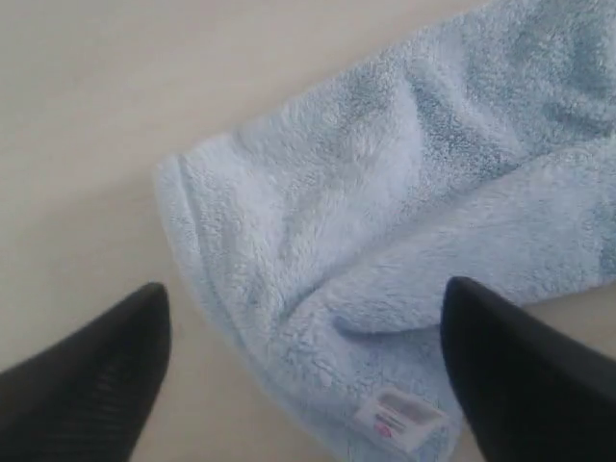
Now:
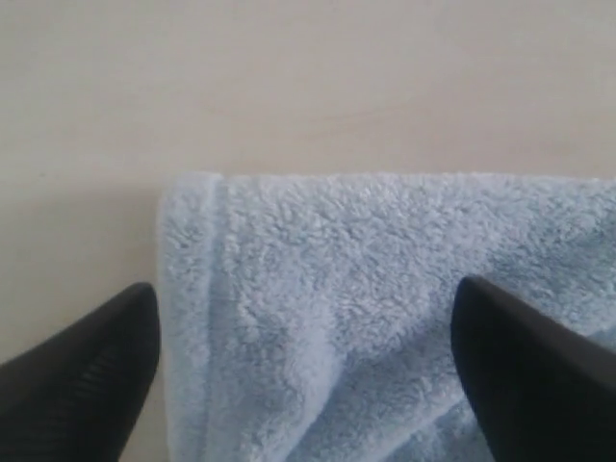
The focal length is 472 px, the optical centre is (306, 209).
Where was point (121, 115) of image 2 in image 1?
[255, 53]
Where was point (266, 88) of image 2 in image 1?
[329, 25]
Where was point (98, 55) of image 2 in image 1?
[244, 27]
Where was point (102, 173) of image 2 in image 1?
[246, 83]
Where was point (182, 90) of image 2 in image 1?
[285, 35]
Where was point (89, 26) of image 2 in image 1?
[240, 14]
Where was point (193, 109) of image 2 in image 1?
[291, 43]
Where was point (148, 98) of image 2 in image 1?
[268, 42]
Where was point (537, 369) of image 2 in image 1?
on the gripper
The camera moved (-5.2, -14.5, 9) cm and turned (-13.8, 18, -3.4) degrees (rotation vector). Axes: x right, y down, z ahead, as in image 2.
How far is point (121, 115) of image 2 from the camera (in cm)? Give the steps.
In image 1: (255, 53)
Lens distortion: small
Without the rotation = (255, 53) rotated by (13.8, -18, 3.4) degrees = (92, -119)
Disparity in y = -119 - 115 = -234 px
Pixels from centre = -119 - 209 = -328 px
Depth = (focal length · move down - pixels from centre · move ahead) / disparity = (472 · (-14.5) - (-328) · 9) / (-234) = (-6844 - (-2952)) / (-234) = -3892 / (-234) = 16.6 cm
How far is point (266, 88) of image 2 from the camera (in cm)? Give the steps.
In image 1: (329, 25)
Lens distortion: small
Without the rotation = (329, 25) rotated by (13.8, -18, 3.4) degrees = (186, -136)
Disparity in y = -136 - 88 = -224 px
Pixels from centre = -136 - 209 = -345 px
Depth = (focal length · move down - pixels from centre · move ahead) / disparity = (472 · (-14.5) - (-345) · 9) / (-224) = (-6844 - (-3105)) / (-224) = -3739 / (-224) = 16.7 cm
